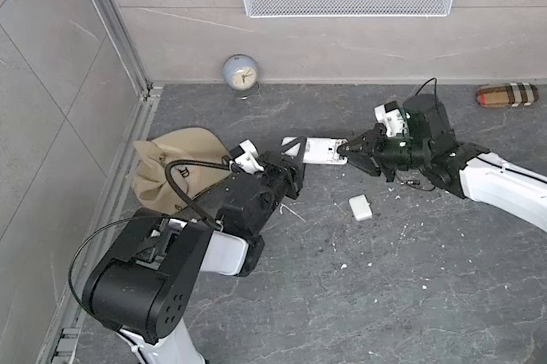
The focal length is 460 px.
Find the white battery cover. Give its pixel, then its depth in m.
(361, 207), 0.990 m
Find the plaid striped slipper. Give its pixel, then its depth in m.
(516, 95), 1.162 m
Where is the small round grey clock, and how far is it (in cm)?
(240, 71), 116.0 cm
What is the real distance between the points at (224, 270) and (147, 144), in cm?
46.8
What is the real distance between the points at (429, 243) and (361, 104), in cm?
40.4
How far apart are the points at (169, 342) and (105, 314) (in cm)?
10.4
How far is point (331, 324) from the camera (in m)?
0.840
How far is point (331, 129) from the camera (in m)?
1.129
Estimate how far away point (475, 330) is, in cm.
83.5
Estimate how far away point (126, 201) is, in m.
1.011
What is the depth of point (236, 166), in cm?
83.9
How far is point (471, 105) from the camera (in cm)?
119.0
